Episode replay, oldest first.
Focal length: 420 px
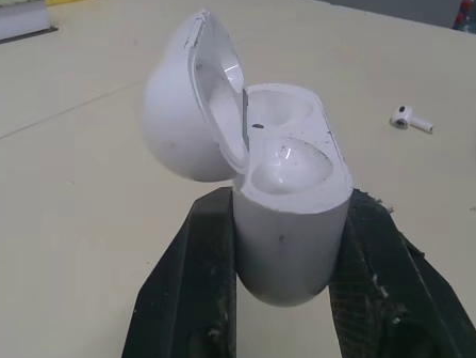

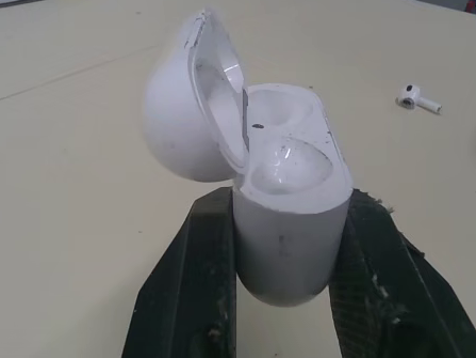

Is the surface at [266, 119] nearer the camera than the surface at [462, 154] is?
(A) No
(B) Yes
(B)
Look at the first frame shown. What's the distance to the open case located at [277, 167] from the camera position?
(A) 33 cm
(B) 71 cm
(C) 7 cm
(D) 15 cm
(C)
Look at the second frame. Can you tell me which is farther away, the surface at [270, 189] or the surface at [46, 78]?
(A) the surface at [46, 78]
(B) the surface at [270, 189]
(A)
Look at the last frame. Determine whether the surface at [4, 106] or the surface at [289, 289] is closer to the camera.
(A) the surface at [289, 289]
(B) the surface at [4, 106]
(A)
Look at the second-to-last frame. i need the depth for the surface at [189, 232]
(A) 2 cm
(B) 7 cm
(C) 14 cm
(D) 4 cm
(B)
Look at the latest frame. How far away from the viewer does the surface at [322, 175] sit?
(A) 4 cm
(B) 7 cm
(B)
